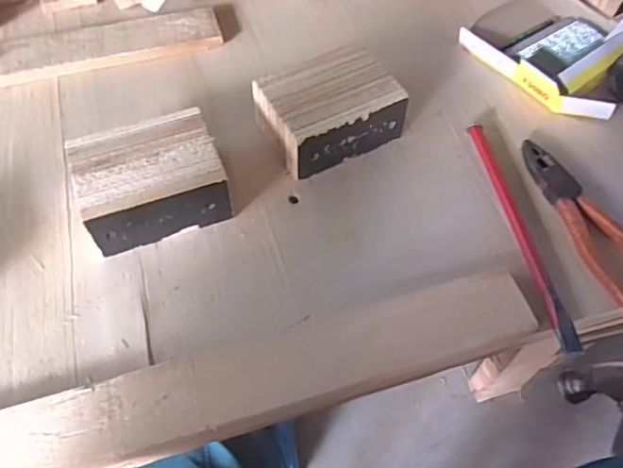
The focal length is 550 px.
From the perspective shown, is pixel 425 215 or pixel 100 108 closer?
pixel 425 215

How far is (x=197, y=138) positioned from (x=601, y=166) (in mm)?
393

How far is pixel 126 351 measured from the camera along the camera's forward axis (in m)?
0.436

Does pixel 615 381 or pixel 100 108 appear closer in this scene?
pixel 615 381

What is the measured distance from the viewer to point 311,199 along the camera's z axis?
0.519m

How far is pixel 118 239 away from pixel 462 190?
31.5cm

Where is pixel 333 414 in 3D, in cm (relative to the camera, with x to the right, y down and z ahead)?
(4.2, 34.1, 104.5)

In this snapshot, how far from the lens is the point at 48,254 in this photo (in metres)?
0.487

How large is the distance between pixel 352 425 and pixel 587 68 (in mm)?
715

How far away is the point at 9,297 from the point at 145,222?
13.0cm

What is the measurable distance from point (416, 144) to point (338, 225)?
128mm

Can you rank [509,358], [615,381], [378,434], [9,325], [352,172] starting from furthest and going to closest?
1. [378,434]
2. [509,358]
3. [352,172]
4. [9,325]
5. [615,381]

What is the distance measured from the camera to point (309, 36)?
656mm

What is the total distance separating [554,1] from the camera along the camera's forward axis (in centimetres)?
66.7

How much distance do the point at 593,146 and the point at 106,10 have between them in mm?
581

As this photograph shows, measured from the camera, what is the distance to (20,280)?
0.474 metres

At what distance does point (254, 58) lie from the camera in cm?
63.1

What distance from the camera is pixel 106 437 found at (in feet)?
1.264

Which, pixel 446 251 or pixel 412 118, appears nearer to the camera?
pixel 446 251

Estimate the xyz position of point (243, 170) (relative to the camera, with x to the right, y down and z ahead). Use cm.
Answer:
(-6.7, -6.2, 54.2)

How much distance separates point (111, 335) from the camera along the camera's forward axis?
0.441 metres

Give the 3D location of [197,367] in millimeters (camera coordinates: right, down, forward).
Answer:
(-85, 99, 412)

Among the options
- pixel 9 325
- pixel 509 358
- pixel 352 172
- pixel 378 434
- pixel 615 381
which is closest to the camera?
pixel 615 381
